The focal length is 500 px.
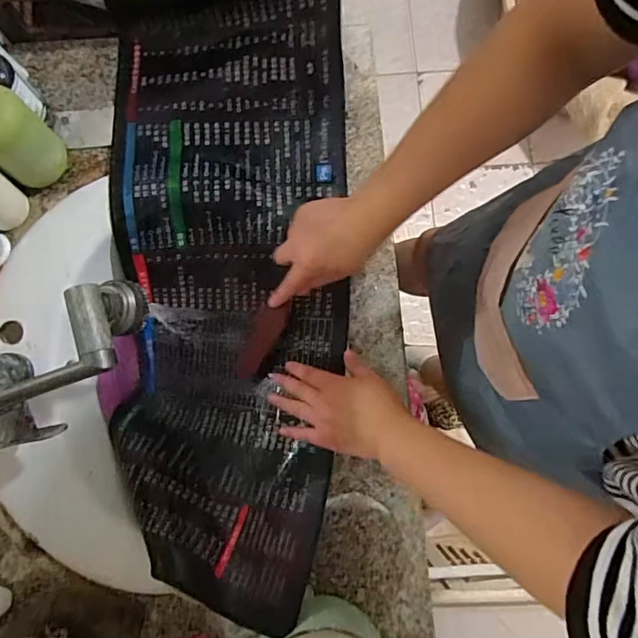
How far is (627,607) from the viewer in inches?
11.46

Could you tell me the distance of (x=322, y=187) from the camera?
0.628 meters

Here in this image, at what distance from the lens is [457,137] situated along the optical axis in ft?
1.408

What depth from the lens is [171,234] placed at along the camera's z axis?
615 mm

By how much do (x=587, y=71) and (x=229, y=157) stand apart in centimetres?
39.8

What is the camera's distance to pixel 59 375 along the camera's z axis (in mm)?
374

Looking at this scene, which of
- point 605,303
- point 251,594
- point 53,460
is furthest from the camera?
point 53,460

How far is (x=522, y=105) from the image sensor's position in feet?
1.338

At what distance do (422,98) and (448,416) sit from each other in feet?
2.986

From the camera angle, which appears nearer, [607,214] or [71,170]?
[607,214]

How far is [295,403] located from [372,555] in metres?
0.188

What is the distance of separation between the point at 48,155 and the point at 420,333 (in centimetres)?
102.0

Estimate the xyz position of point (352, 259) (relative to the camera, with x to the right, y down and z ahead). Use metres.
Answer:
(0.034, -0.063, 0.518)

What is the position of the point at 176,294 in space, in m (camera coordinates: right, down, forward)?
(-0.191, -0.033, 0.649)

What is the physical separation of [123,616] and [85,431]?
0.204 metres

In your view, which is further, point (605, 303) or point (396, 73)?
point (396, 73)

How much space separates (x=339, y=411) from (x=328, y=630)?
19.7 cm

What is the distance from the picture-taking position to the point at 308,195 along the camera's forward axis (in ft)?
2.060

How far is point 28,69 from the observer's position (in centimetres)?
62.3

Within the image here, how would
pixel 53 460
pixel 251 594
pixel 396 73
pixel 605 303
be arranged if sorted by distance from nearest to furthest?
pixel 605 303 < pixel 251 594 < pixel 53 460 < pixel 396 73

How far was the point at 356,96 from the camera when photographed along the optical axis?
25.74 inches

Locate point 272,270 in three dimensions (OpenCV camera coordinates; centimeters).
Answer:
(-5.9, -6.1, 61.2)

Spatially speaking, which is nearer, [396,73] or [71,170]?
[71,170]
